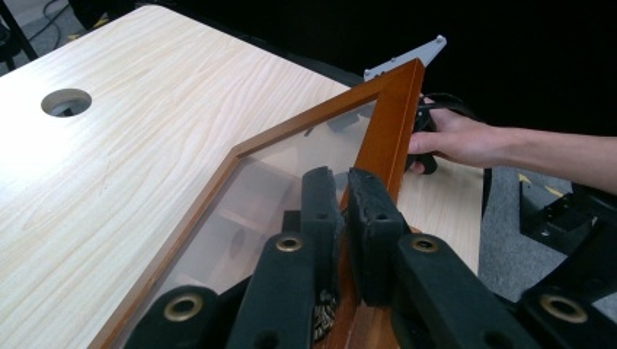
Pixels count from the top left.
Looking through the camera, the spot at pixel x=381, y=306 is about 8.3 cm away.
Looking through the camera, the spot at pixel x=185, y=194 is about 33.8 cm away.
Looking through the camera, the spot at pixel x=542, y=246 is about 125.1 cm away.
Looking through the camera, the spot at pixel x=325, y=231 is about 8.0 cm away.
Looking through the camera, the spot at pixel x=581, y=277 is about 42.4 cm away.
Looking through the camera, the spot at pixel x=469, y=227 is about 39.1 cm away.
